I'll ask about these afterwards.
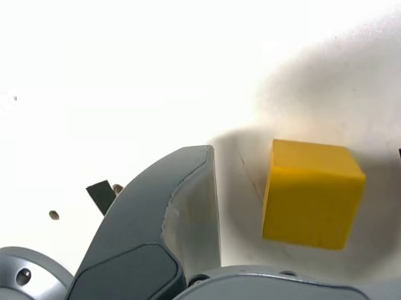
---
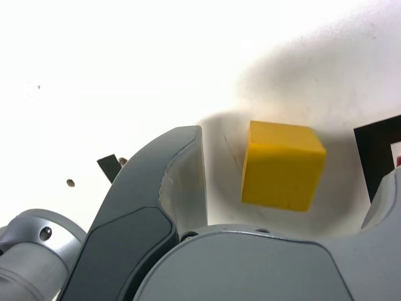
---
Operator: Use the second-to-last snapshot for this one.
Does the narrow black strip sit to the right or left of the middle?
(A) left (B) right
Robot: (A)
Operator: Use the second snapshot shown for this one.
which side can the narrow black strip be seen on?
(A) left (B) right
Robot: (A)
